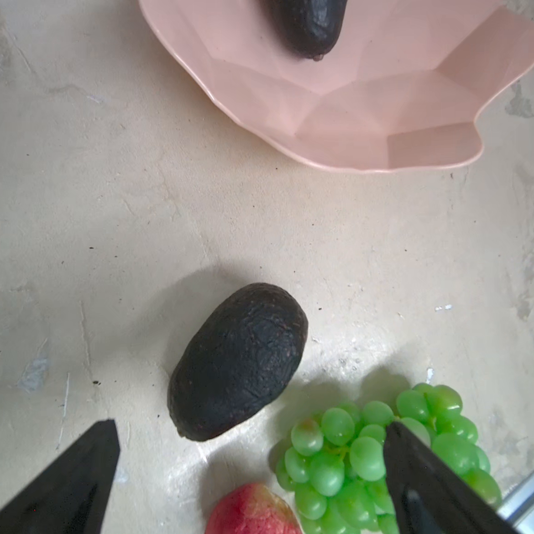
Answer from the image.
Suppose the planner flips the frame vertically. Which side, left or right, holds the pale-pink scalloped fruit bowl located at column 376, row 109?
Right.

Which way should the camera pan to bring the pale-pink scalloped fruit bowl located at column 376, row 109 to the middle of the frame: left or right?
Right.

